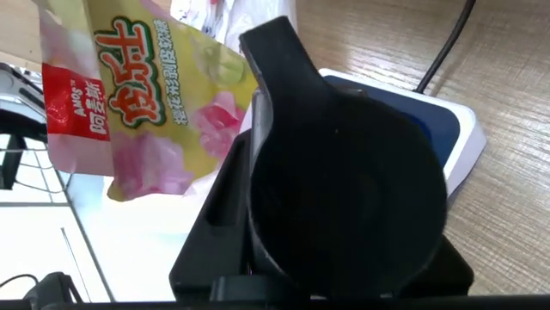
(1) What is the true 3D distance from the spot at [390, 61] to the scanner at [455, 128]?
(A) 3.0 cm
(B) 7.0 cm
(C) 10.8 cm
(D) 4.6 cm
Solution: C
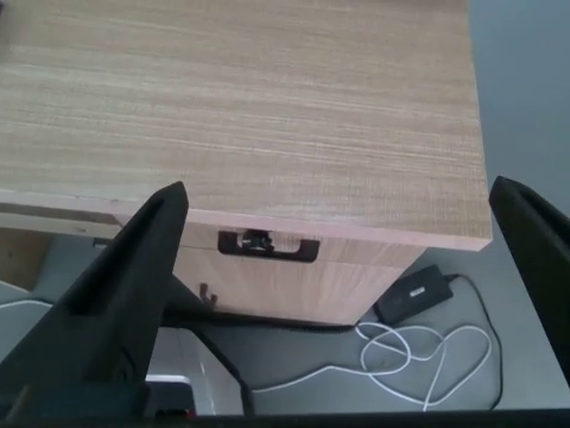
(2) What is the true 3D distance from the keyed lock at [268, 245] to the spot at [412, 321]?
(A) 32.1 cm
(B) 49.0 cm
(C) 74.8 cm
Solution: C
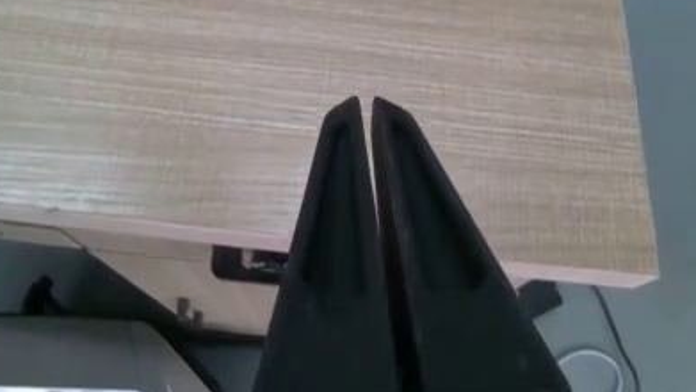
(3) What is the true 3D distance from the spot at [401, 38] to the spot at [153, 225]?
(A) 18.7 cm
(B) 9.5 cm
Solution: A
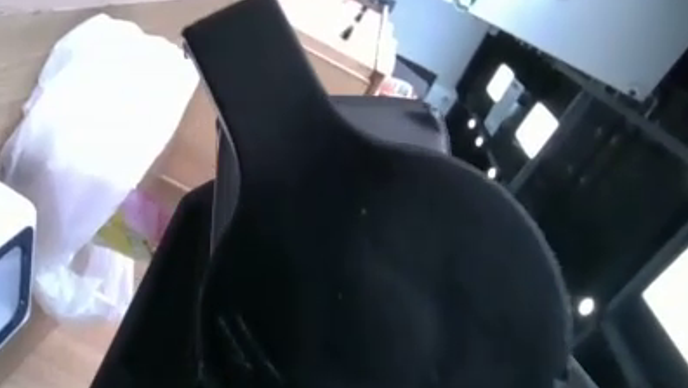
(4) What is the true 3D distance from the spot at [37, 91] to the spot at [106, 176]?
(A) 5.9 cm
(B) 8.7 cm
Solution: B
